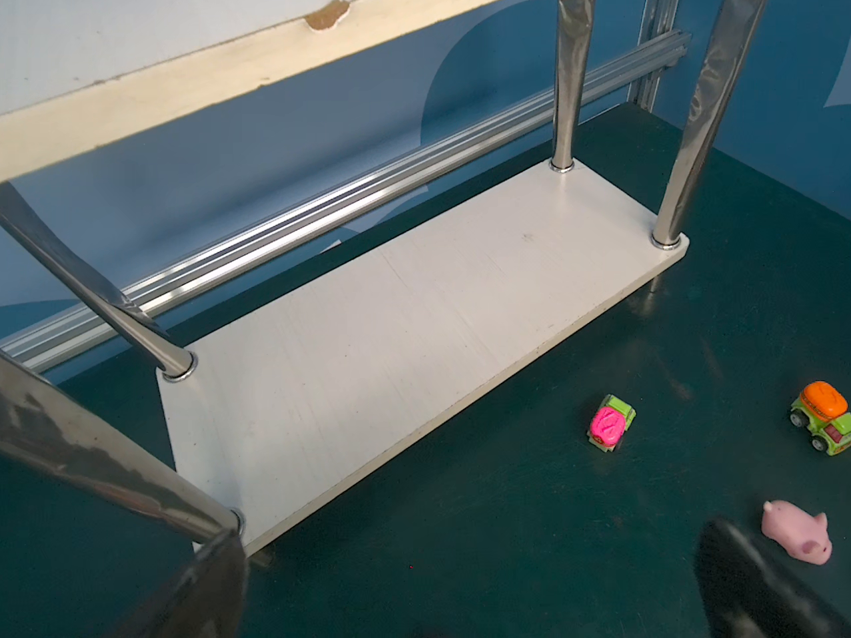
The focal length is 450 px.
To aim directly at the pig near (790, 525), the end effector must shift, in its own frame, down.
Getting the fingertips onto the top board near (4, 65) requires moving 13.4 centimeters left, 8.4 centimeters up and 8.5 centimeters forward.
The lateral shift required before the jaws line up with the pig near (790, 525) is 24.7 centimeters right.
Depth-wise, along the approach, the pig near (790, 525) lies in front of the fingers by 16.3 centimeters.
